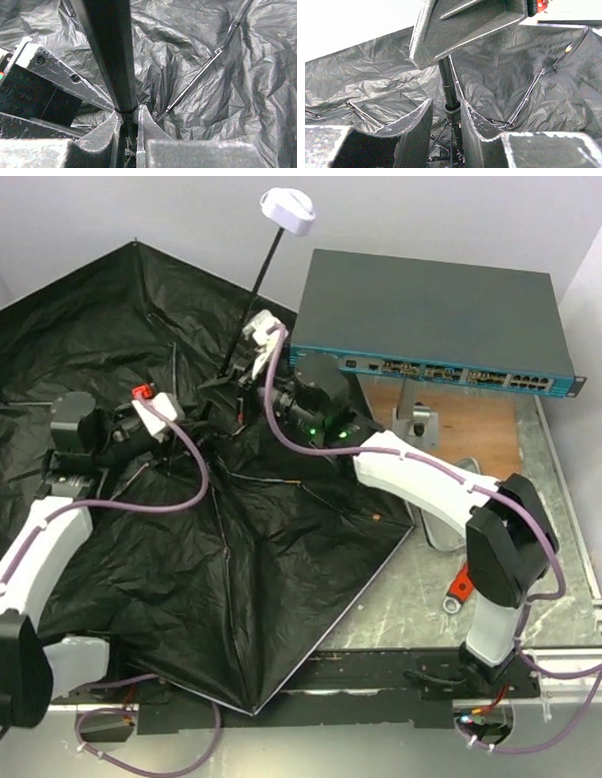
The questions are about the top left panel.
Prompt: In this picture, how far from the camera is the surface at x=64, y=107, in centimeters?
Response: Roughly 19.3cm.

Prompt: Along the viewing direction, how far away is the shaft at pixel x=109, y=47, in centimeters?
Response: Roughly 4.8cm.

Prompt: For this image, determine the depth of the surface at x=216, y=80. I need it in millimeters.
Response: Roughly 331mm.

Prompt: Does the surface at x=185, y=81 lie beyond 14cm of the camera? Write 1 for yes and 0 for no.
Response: 1

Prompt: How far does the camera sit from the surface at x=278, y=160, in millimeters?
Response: Roughly 288mm.

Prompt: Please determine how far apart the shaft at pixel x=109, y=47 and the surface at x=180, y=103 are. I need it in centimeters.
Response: Roughly 28.2cm.

